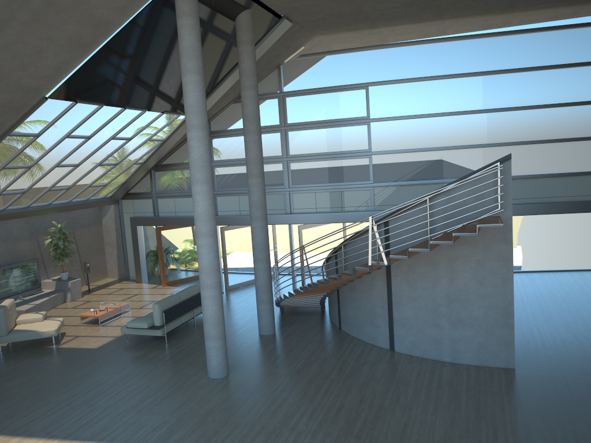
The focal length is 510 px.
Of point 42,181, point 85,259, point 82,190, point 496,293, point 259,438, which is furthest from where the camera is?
point 85,259

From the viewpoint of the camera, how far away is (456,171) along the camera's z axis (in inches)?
541

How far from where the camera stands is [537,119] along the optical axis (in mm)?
13239

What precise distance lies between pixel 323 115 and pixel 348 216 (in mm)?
2935

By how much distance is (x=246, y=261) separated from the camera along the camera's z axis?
635 inches

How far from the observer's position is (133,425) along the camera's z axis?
7.59 meters

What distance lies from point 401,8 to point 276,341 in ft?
26.5

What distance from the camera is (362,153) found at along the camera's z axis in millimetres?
14137

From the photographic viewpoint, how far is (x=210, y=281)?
29.3 ft

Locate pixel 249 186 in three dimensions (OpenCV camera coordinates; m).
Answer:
(-1.00, -0.76, 11.01)

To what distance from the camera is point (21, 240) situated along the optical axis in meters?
15.3

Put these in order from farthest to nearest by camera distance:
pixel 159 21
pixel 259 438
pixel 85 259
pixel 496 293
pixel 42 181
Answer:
pixel 85 259, pixel 42 181, pixel 159 21, pixel 496 293, pixel 259 438

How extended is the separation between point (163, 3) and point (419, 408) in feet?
25.6

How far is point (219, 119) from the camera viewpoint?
15.5 metres

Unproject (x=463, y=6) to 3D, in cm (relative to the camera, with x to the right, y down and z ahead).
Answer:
(393, -505, 1200)

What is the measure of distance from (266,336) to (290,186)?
16.9 ft

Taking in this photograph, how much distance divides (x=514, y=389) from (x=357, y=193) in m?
7.46

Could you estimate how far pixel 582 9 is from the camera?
13.0 m

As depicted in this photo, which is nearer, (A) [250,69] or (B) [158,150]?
(A) [250,69]

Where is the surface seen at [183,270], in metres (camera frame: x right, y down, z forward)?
(-3.75, 1.64, 17.21)

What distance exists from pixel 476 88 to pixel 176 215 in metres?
9.78

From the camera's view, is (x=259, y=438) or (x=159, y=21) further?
(x=159, y=21)

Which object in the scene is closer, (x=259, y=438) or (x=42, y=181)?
(x=259, y=438)
